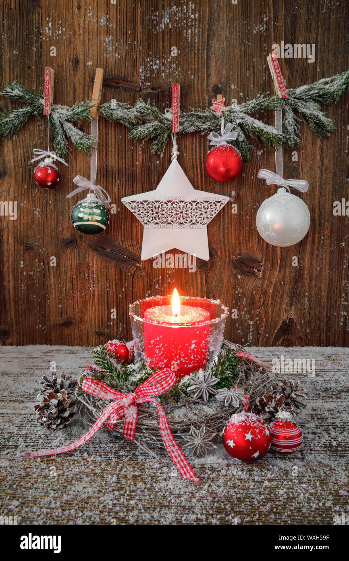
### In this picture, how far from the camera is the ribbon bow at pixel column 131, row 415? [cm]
39.0 cm from the camera.

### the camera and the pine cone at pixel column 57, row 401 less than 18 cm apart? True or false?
false

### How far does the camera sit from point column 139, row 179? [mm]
Roughly 636 mm from the viewpoint.

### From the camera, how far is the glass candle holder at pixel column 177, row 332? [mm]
416 mm from the camera.

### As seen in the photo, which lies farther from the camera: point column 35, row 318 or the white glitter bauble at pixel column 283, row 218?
I think point column 35, row 318.

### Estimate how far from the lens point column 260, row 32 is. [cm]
Roughly 60.8 cm from the viewpoint.

